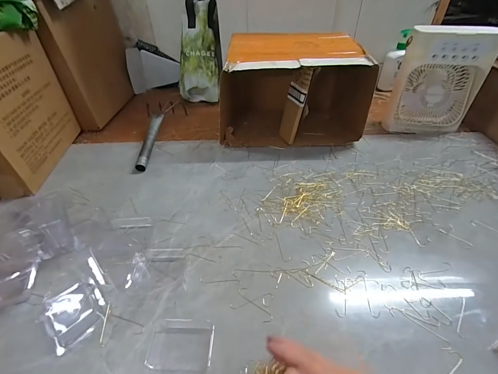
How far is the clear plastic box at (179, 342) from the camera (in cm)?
34.7
